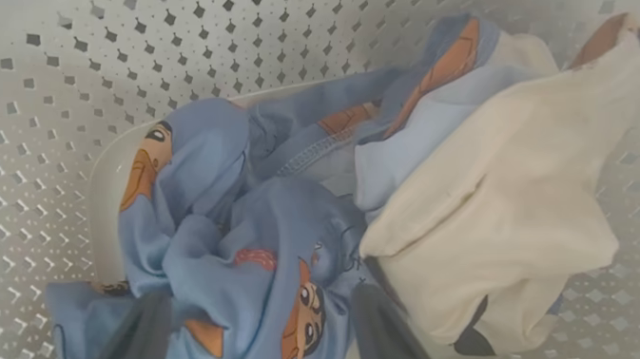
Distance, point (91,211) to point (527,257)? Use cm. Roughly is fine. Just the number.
20

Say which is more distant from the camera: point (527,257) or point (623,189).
point (623,189)

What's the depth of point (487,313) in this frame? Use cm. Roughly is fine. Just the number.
22

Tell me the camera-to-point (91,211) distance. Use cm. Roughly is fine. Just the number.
22

